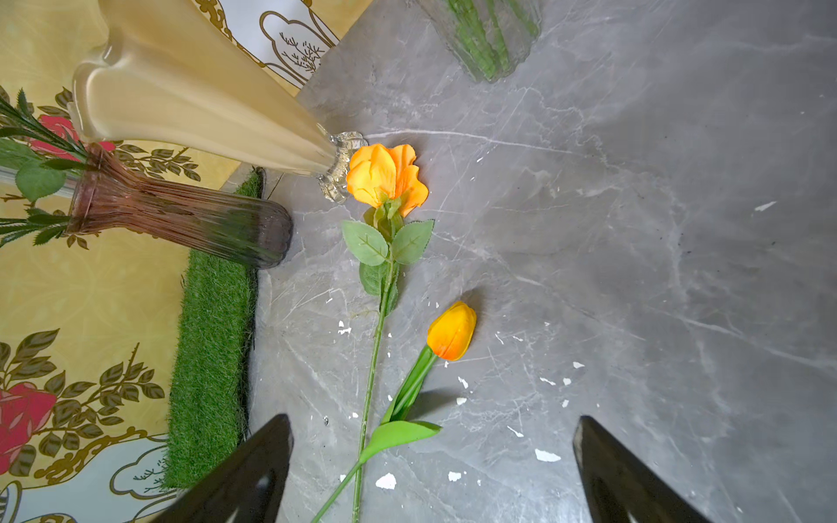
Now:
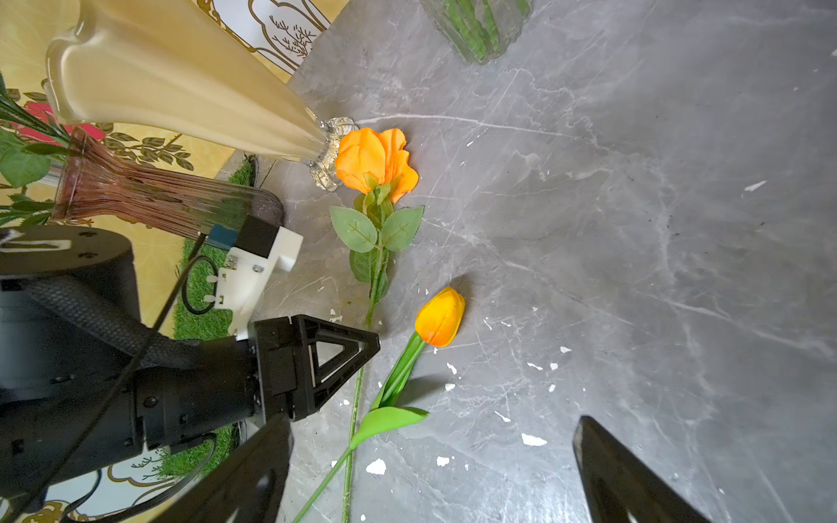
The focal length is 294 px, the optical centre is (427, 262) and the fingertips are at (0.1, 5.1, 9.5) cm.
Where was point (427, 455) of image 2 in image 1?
[438, 470]
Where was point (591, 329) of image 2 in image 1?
[604, 344]
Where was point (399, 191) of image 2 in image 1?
[409, 204]
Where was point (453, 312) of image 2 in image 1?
[465, 326]
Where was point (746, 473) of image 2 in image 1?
[764, 492]
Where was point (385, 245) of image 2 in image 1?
[395, 259]
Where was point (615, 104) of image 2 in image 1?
[624, 124]
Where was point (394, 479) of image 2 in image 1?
[405, 494]
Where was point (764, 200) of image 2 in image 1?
[774, 220]
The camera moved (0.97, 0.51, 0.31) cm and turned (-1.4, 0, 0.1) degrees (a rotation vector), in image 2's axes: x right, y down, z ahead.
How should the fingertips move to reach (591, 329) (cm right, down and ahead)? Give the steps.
In image 1: (604, 344)
Lens distortion: small
With the camera's turn undone = (604, 344) rotated by (1.4, 0, -0.1) degrees = (603, 336)
Disparity in x = 603 - 591 = 12 px
Pixels from centre = 603 - 427 = 176 px
Depth = (focal length × move right - pixels from centre × move ahead) / disparity = (294 × 0.97 - 176 × 0.31) / 12 = (285.18 - 54.56) / 12 = 230.62 / 12 = 19.2 cm
Right of the camera ≈ 10.7 cm
Down from the camera ≈ 4.1 cm
Offset = (right, down, depth) - fingertips = (10.7, 4.1, 19.2) - (0.1, 5.1, 9.5) = (10.6, -1.0, 9.7) cm
Between the fingers? no
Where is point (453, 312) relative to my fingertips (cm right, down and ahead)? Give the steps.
In image 1: (465, 326)
Lens distortion: small
With the camera's turn undone = (465, 326) rotated by (1.4, 0, -0.1) degrees = (465, 318)
Disparity in x = 465 - 453 = 12 px
Pixels from centre = 465 - 427 = 38 px
Depth = (focal length × move right - pixels from centre × move ahead) / disparity = (294 × 0.97 - 38 × 0.31) / 12 = (285.18 - 11.78) / 12 = 273.4 / 12 = 22.8 cm
Right of the camera ≈ 2.0 cm
Down from the camera ≈ 3.6 cm
Offset = (right, down, depth) - fingertips = (2.0, 3.6, 22.8) - (0.1, 5.1, 9.5) = (1.9, -1.5, 13.3) cm
Between the fingers? no
